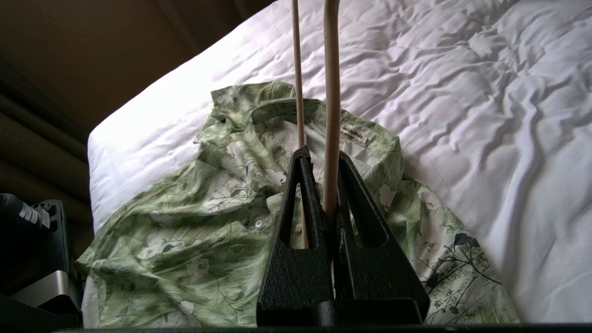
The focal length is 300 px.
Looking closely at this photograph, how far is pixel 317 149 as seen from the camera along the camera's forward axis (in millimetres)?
517

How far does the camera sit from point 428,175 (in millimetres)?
426

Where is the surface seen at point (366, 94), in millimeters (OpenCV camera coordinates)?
(133, -136, 559)

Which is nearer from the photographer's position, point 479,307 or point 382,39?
point 479,307

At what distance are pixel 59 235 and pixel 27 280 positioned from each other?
92 mm

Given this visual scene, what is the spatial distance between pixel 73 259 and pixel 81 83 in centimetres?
107.7

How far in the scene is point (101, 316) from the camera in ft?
1.560

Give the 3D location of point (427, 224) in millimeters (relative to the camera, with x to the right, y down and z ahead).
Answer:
(163, 72, 367)

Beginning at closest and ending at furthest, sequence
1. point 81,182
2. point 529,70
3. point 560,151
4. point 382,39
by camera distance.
point 560,151 → point 529,70 → point 382,39 → point 81,182

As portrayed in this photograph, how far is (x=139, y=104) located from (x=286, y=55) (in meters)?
0.404

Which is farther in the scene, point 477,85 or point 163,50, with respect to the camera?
point 163,50

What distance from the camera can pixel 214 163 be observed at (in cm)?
55.2

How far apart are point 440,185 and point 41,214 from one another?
30.54 inches

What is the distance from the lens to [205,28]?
5.238 feet

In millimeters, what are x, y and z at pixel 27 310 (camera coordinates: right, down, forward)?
(-372, 199, 408)

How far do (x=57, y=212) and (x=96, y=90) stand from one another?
3.147 ft

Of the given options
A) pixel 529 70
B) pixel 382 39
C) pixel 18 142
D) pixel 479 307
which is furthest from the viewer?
pixel 18 142

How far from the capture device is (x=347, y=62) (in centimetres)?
62.7

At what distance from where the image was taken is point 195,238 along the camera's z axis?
49.9 cm

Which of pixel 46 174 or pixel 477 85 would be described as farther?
pixel 46 174

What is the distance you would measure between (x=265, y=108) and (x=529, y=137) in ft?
1.352

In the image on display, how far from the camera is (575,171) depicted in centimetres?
35.9

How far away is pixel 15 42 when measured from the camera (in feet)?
3.744
